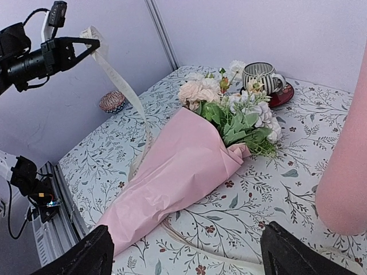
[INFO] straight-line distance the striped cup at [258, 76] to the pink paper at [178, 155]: 0.30 metres
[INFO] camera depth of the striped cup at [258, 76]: 0.46 metres
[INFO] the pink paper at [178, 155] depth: 0.34 metres
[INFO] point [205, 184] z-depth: 0.33 metres
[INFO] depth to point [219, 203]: 0.34 metres
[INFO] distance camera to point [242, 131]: 0.33 metres
